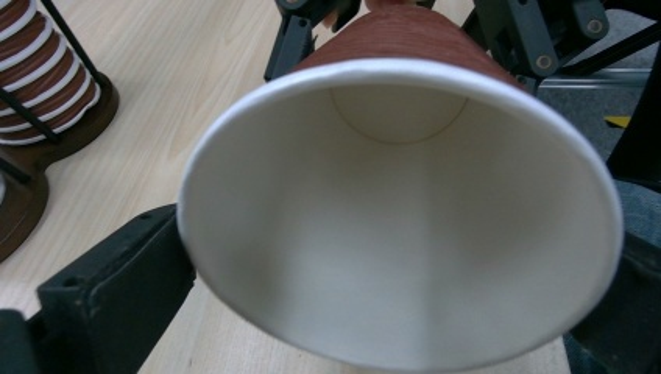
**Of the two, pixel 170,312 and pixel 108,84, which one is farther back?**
Pixel 108,84 is deeper.

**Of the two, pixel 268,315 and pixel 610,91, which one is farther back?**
Pixel 610,91 is deeper.

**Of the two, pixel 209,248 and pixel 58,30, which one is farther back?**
Pixel 58,30 is deeper.

